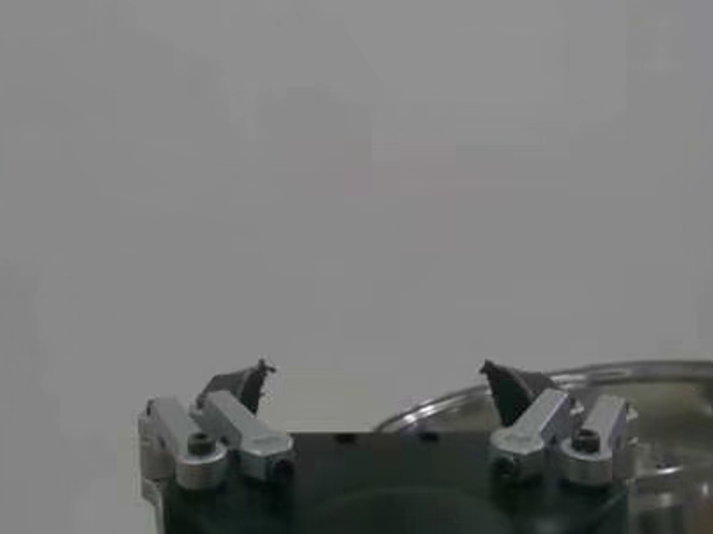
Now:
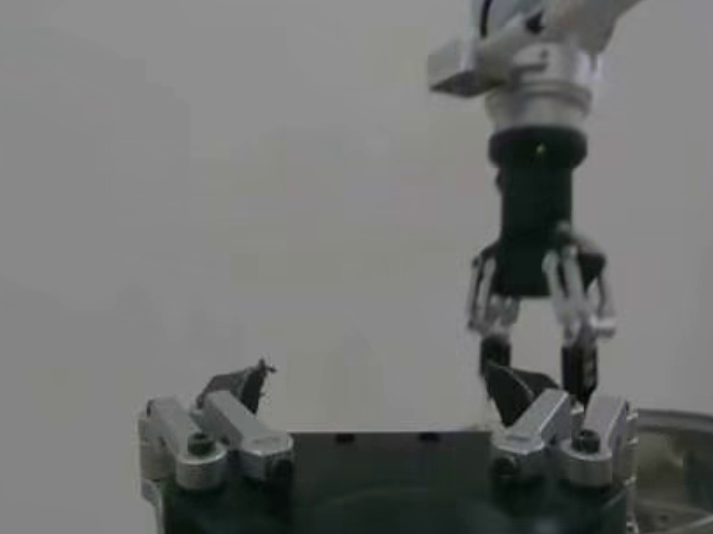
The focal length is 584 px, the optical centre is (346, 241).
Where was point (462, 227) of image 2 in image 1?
[488, 188]
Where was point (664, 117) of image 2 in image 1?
[693, 72]
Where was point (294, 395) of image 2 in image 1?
[327, 356]
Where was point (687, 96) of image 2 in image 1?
out of view
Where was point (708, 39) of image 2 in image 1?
out of view
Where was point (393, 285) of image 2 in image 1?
[421, 247]
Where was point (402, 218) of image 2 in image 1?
[428, 181]
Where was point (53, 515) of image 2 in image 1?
[103, 471]
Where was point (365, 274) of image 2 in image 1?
[393, 238]
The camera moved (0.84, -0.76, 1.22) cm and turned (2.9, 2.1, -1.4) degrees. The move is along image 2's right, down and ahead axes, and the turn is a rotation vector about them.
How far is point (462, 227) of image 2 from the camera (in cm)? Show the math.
In image 1: (488, 188)
Lens distortion: small
Corrected for the turn = (488, 188) rotated by (-2.9, -2.1, 1.4) degrees = (466, 221)
Shift in y = 221 − 227 = -6 px, too small to triangulate
Estimated depth ≈ 75.4 cm
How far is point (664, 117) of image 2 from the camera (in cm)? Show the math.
In image 1: (693, 72)
Lens distortion: small
Corrected for the turn = (693, 72) rotated by (-2.9, -2.1, 1.4) degrees = (664, 115)
Shift in y = 115 − 117 = -2 px, too small to triangulate
Estimated depth ≈ 86.4 cm
